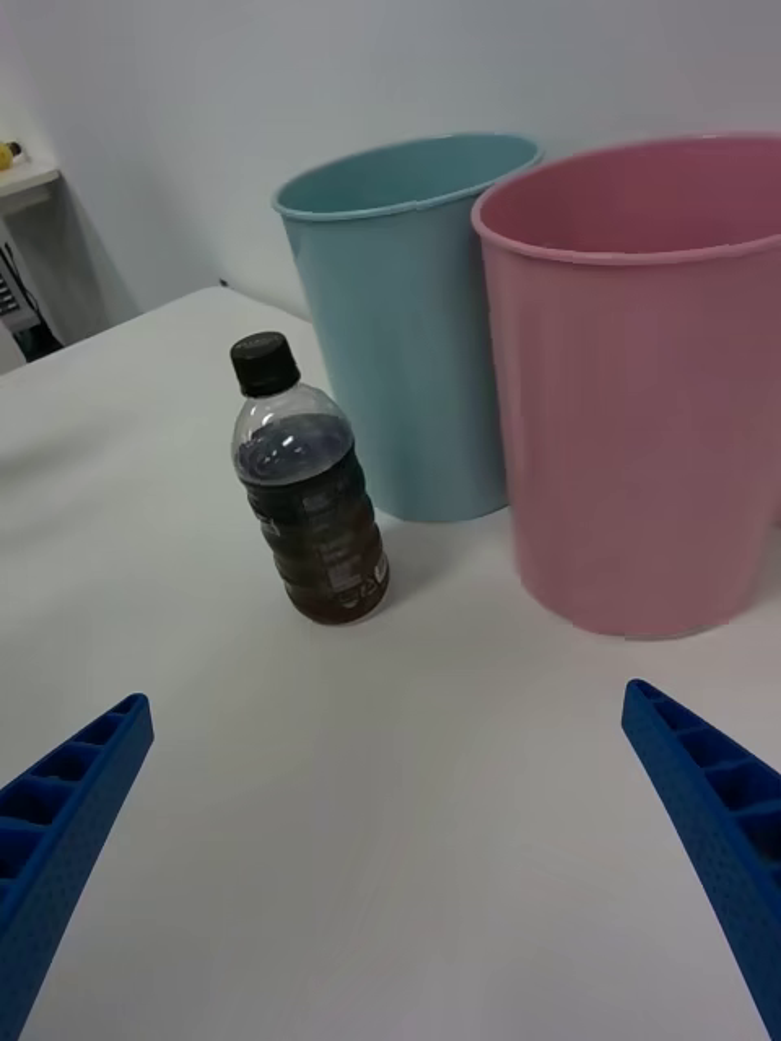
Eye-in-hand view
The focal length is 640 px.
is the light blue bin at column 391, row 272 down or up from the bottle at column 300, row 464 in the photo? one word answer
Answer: up
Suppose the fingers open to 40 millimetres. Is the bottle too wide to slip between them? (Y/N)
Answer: Y
